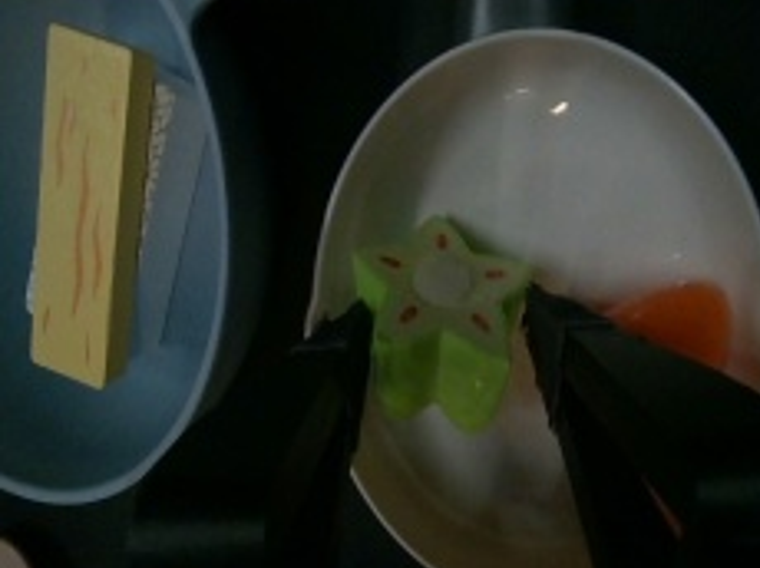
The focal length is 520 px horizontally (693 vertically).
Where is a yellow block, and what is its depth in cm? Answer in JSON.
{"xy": [97, 94], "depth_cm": 14.0}
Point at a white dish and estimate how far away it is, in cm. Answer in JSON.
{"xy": [570, 156], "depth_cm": 15.3}
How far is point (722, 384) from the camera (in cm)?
8.8
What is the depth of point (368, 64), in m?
0.167
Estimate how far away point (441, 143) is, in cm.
15.7
